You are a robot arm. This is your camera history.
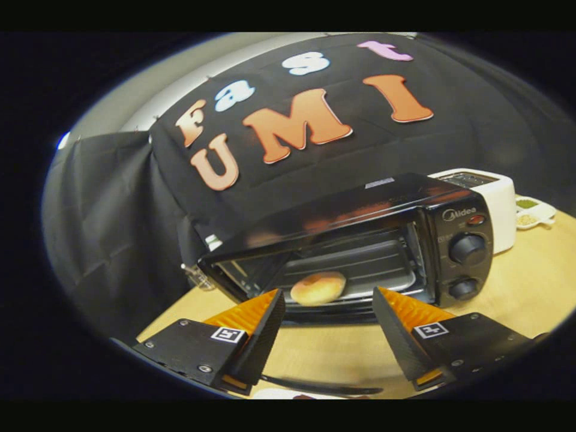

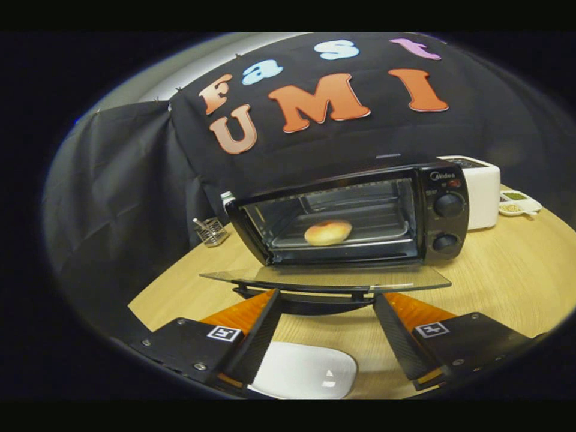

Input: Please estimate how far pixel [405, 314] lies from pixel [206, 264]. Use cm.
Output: 61.8 cm
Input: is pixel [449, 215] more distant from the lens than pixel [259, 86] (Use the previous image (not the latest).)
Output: no
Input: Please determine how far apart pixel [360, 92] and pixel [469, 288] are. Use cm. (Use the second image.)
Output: 79.0 cm
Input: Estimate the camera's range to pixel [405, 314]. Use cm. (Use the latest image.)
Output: 8.3 cm
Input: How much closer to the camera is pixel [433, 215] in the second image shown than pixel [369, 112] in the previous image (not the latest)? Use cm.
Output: 38.1 cm
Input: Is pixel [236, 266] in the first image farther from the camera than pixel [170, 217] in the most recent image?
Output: no
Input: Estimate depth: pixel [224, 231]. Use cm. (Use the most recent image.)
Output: 78.7 cm
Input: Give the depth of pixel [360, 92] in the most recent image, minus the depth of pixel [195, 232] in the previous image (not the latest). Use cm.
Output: -61.5 cm
